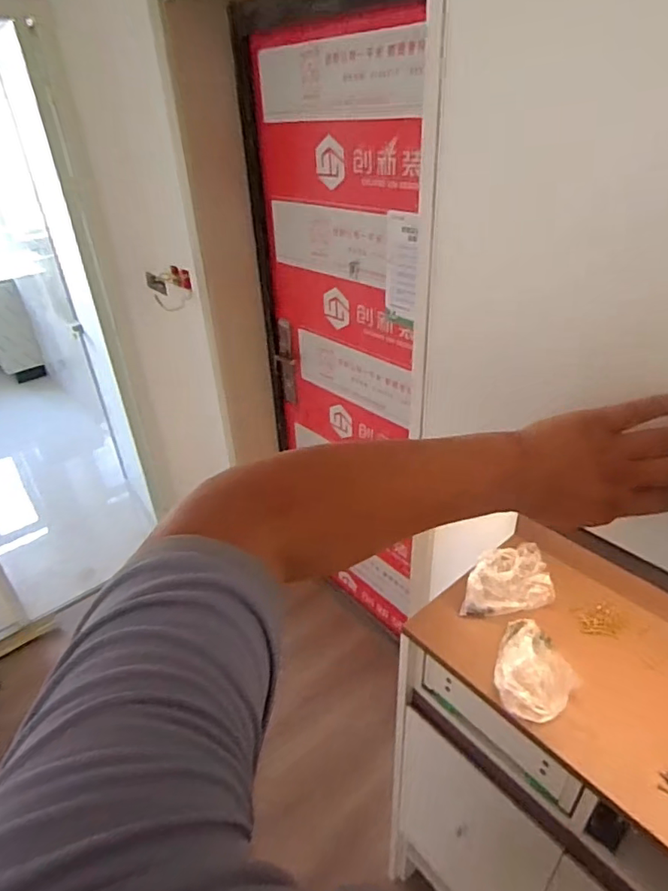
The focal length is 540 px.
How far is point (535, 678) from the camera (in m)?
0.804
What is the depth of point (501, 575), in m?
0.952
